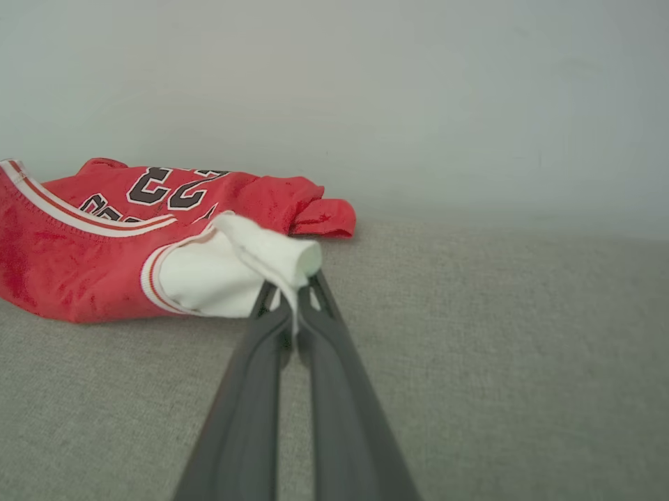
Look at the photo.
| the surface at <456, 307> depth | 9.3 in |
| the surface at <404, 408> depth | 7.3 in |
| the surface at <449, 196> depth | 17.3 in |
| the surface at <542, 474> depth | 6.6 in |
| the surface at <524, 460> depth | 6.8 in |
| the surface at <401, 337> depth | 8.6 in |
